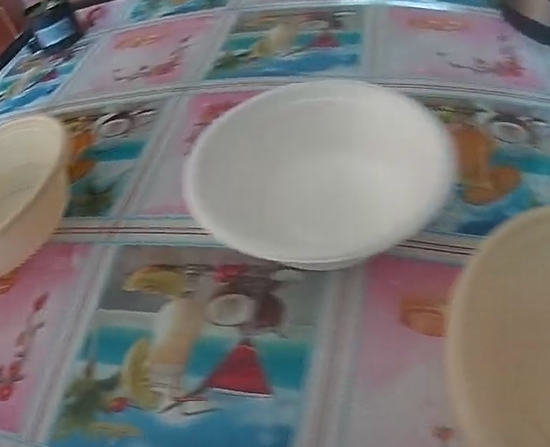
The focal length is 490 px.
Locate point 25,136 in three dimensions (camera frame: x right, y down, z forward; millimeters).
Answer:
(-181, -73, 330)

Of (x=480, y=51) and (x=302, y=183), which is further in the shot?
(x=480, y=51)

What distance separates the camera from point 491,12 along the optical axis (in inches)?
16.24

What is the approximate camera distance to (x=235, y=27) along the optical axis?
448mm

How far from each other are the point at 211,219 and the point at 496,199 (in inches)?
6.28

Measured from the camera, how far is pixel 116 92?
40.9 centimetres

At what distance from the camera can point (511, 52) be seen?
14.33 inches

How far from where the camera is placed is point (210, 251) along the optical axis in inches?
10.55

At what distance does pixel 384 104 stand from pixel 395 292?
0.341 ft

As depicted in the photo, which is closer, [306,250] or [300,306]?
[306,250]

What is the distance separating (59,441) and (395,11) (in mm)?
436

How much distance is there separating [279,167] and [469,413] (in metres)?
0.176

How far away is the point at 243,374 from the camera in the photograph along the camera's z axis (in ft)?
0.715

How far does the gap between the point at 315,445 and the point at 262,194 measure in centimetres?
13.8

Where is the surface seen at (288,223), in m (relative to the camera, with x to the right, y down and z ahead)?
(0.007, 0.000, 0.270)

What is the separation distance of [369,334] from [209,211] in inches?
3.66

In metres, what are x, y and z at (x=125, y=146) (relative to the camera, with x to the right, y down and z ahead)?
(-0.108, -0.060, 0.352)

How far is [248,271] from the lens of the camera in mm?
255

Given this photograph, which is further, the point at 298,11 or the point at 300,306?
the point at 298,11

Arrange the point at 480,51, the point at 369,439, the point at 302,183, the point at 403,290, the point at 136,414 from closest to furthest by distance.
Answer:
the point at 369,439
the point at 136,414
the point at 403,290
the point at 302,183
the point at 480,51

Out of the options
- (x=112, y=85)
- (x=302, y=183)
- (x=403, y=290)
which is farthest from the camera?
(x=112, y=85)

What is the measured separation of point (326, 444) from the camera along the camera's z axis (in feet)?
0.625

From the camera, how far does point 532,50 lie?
1.195 ft
